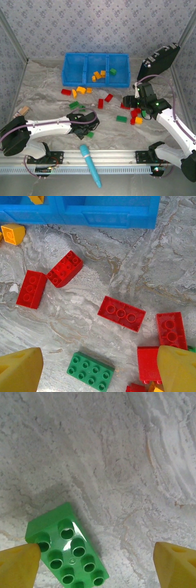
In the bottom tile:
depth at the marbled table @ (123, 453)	11.3 centimetres
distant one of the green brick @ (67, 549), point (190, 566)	The green brick @ (67, 549)
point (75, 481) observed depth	10.9 centimetres
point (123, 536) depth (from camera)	13.8 centimetres
